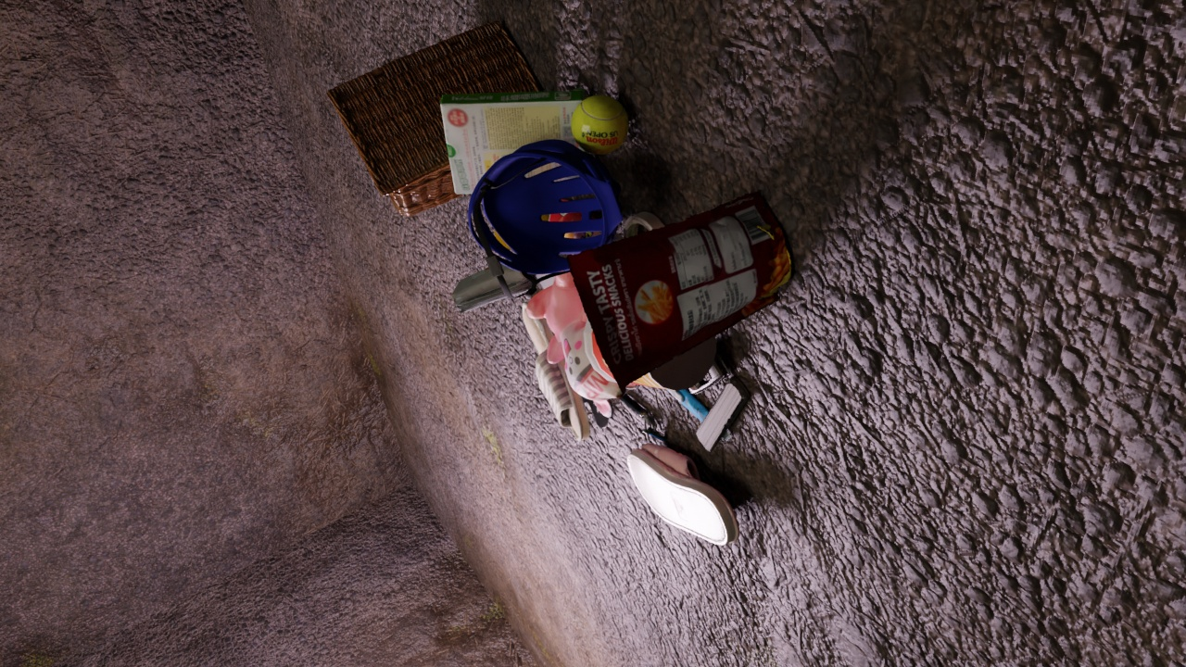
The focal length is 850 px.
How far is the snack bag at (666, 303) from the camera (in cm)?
79.8
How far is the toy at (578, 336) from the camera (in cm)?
121.4
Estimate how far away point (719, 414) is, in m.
1.03
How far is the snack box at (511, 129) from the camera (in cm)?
103.8
